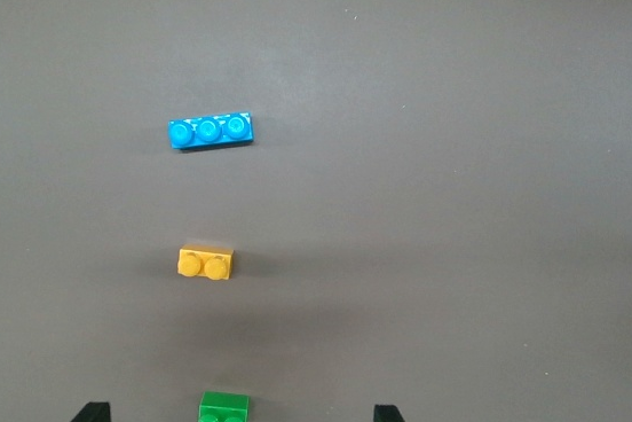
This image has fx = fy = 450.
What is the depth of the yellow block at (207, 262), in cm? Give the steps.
Real size: about 6.3 cm
Edge pixels: (178, 258), (230, 265)
Apparent size = sqrt((230 - 178)^2 + (265 - 258)^2) = 52 px
Depth = focal length * real size / apparent size = 450 * 6.3 / 52 = 54.5 cm
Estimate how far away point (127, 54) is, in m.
0.53
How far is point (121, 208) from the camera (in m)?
0.56
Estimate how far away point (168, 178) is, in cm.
55.6
